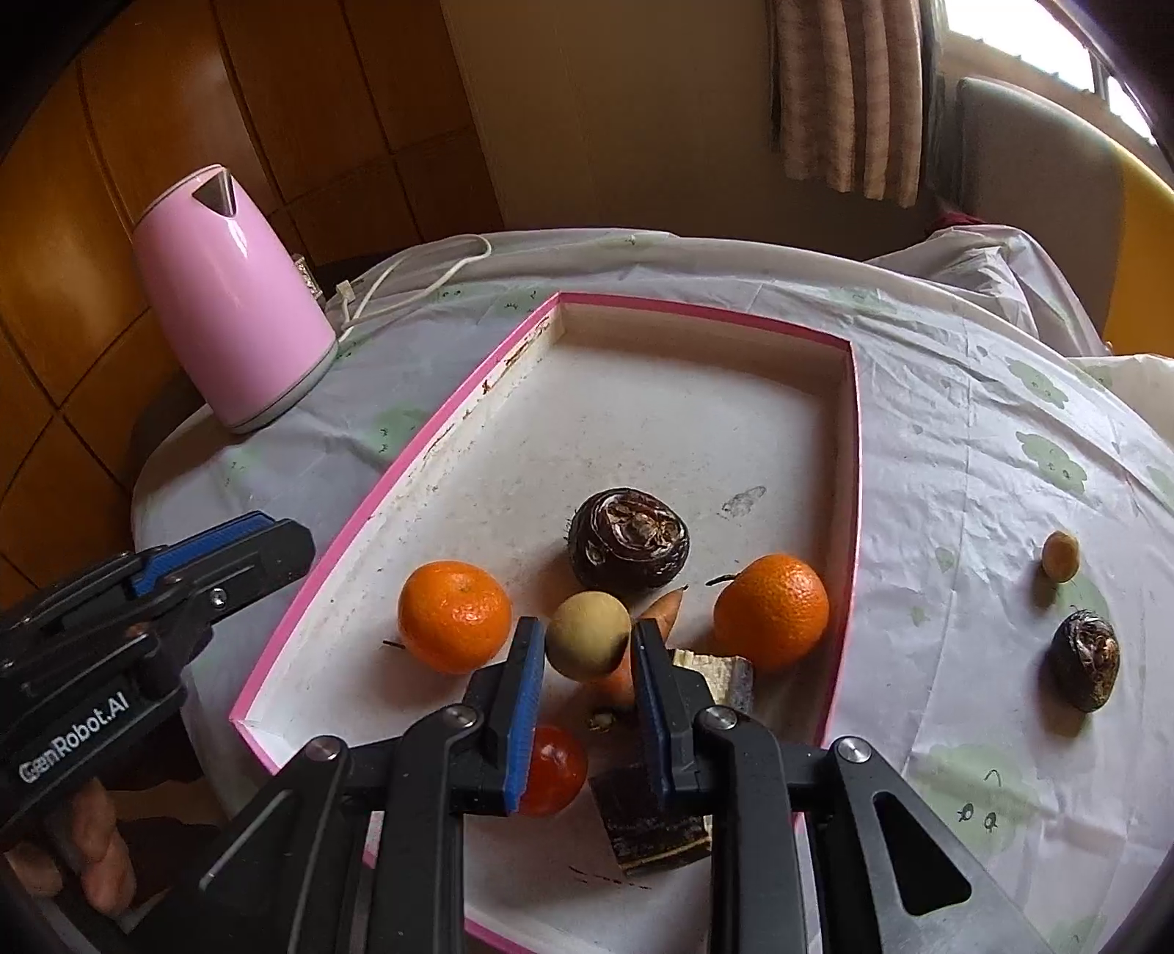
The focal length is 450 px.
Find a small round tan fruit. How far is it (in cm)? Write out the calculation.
Location: (588, 630)
Endpoints: (572, 679), (603, 592)
Size in pixels = sqrt((603 - 572)^2 + (679 - 592)^2) = 92 px
Real size: about 2.6 cm
Depth = focal length * real size / size in pixels = 450 * 2.6 / 92 = 12.7 cm
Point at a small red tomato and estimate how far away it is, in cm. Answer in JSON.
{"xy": [556, 780], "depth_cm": 11.2}
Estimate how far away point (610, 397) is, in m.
0.239
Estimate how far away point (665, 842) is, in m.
0.089
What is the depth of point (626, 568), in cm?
15.3
